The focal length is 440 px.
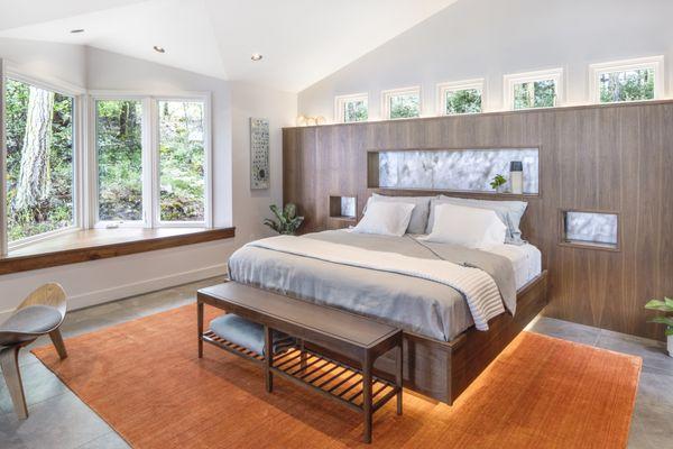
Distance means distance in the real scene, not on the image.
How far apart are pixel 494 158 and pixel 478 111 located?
59 cm

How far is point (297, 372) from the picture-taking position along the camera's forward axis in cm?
293

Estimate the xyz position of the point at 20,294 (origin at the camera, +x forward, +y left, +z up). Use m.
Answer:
(3.83, 2.75, -0.61)

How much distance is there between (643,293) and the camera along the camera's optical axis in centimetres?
369

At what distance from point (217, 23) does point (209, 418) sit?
3688 mm

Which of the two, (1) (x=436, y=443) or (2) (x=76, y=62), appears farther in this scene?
(2) (x=76, y=62)

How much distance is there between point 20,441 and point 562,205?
4284 millimetres

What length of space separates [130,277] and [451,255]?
11.2 ft

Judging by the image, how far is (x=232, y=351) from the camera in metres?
2.95

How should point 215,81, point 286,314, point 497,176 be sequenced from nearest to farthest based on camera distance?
1. point 286,314
2. point 497,176
3. point 215,81

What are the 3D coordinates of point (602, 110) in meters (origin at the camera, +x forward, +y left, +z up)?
(3.76, -2.28, 0.97)

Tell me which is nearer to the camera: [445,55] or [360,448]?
[360,448]

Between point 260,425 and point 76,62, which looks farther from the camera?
point 76,62

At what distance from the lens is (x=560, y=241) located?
4.09 meters

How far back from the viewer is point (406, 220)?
179 inches

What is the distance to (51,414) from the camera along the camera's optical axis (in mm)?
2482

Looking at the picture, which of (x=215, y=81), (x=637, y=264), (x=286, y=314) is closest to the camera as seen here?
(x=286, y=314)

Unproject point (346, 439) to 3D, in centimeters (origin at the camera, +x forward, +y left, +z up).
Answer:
(227, -5, -111)

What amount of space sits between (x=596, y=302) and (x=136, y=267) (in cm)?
457

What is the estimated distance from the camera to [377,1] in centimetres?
463

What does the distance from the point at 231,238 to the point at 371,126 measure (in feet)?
7.47

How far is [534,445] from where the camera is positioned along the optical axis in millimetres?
2215

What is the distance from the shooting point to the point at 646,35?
375 cm
